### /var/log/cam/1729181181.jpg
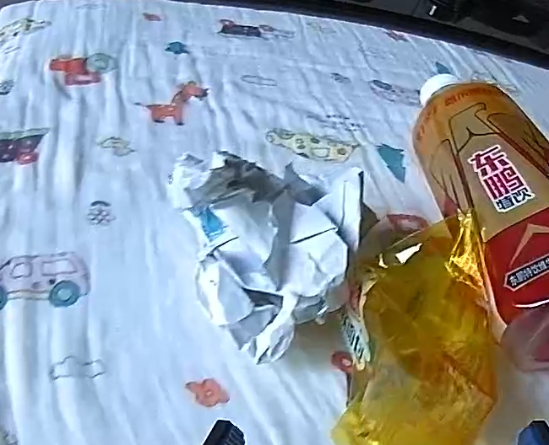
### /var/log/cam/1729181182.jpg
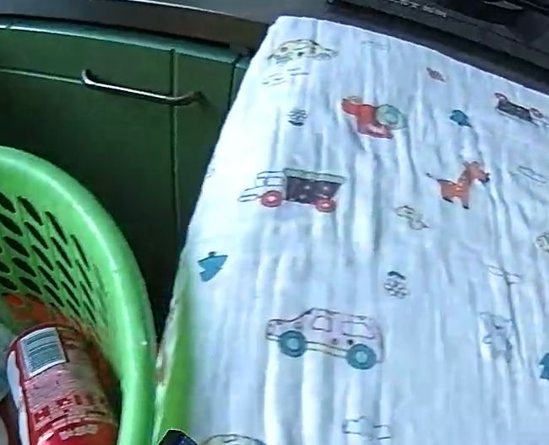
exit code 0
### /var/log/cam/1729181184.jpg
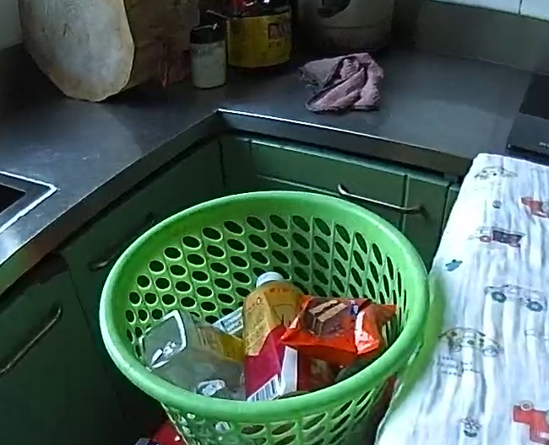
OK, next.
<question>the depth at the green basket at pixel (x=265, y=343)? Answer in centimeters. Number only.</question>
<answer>41.7</answer>
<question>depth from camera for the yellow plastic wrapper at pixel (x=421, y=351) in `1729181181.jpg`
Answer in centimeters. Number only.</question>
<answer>15.5</answer>
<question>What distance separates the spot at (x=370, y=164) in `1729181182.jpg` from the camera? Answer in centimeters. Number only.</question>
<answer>30.5</answer>
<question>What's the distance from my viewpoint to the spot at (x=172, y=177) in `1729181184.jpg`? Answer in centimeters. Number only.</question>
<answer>77.2</answer>
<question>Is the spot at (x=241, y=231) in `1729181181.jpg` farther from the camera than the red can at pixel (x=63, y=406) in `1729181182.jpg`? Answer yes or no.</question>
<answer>No.</answer>
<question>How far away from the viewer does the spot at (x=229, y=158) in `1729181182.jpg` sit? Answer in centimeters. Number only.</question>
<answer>31.3</answer>
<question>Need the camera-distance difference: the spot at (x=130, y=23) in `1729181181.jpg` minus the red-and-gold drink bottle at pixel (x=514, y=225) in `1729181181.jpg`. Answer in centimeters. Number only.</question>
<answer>15.9</answer>
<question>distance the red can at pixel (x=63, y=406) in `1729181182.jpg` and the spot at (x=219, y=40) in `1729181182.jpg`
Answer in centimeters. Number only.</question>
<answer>32.7</answer>
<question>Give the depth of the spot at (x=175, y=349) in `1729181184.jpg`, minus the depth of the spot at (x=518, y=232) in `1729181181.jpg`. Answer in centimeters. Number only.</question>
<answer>21.3</answer>
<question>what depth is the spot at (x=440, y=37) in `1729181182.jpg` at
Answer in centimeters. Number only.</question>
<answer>44.0</answer>
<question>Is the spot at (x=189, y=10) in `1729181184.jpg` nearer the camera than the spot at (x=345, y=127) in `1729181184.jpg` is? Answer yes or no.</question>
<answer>No.</answer>
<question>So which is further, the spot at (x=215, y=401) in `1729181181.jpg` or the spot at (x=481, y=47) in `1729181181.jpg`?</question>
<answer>spot at (x=481, y=47) in `1729181181.jpg`</answer>
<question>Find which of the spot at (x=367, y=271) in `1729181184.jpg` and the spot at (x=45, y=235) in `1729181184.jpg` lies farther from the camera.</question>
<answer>spot at (x=45, y=235) in `1729181184.jpg`</answer>
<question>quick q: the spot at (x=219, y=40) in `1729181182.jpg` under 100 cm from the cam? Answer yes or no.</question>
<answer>Yes.</answer>
